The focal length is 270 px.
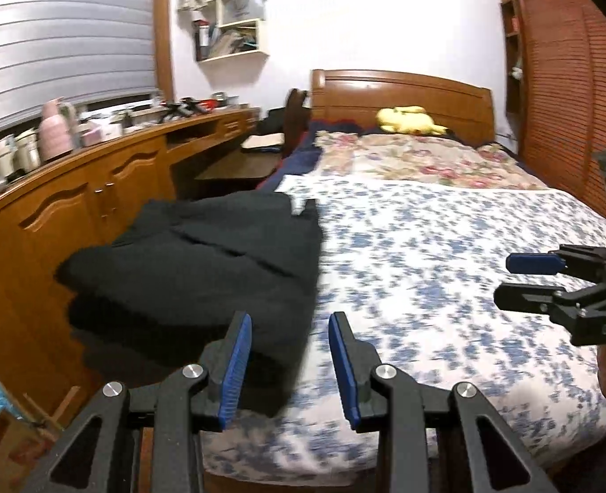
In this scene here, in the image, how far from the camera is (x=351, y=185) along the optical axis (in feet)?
2.76

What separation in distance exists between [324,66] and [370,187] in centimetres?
142.8

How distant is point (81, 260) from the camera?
0.18m

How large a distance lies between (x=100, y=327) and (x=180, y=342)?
0.09m

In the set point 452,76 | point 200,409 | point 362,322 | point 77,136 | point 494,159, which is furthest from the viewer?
point 452,76

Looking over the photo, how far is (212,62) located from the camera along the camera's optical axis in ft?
5.60

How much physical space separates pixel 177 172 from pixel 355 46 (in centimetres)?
153.2

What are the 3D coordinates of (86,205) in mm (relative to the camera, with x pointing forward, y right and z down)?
(603, -618, -124)

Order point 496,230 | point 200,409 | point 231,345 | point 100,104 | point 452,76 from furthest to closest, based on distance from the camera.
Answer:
point 452,76, point 100,104, point 496,230, point 231,345, point 200,409

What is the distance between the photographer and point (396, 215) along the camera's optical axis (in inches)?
24.85

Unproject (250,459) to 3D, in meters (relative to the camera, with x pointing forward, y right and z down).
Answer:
(0.213, -0.050, 0.215)

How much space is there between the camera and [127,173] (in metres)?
0.76

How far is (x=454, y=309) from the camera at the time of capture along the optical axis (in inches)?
13.88

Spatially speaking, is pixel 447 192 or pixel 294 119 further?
pixel 294 119

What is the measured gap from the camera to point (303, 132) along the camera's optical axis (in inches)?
63.09

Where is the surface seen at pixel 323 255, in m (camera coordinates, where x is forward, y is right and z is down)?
(0.491, 0.036, 0.016)

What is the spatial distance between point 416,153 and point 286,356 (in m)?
1.41

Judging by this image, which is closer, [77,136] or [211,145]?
[77,136]

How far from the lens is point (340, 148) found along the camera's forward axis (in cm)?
135.8

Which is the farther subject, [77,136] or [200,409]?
[77,136]

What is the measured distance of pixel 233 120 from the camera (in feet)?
5.03

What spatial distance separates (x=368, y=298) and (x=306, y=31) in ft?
6.67

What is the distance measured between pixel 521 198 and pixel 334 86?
57.22 inches
